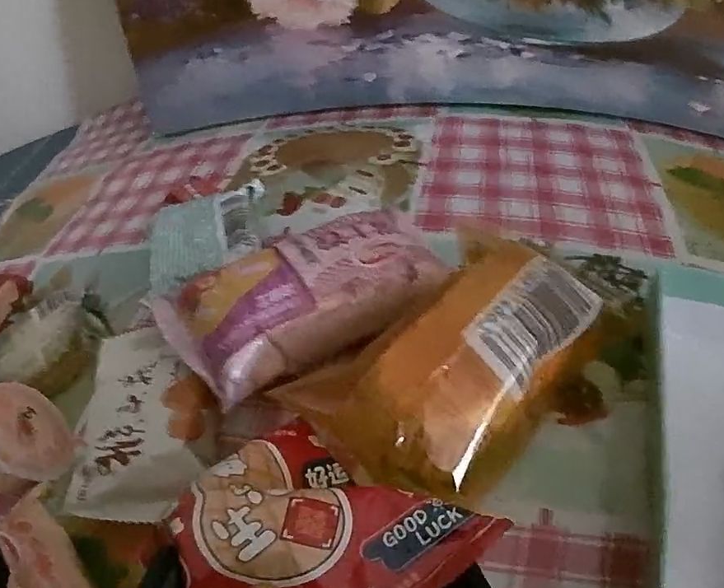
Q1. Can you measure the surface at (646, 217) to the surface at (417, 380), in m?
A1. 0.167 metres

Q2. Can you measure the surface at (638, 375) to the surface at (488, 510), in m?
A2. 0.075 metres

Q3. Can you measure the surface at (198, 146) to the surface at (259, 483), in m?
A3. 0.301 metres

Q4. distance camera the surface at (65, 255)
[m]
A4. 0.290 metres

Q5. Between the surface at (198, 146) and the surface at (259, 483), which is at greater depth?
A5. the surface at (198, 146)

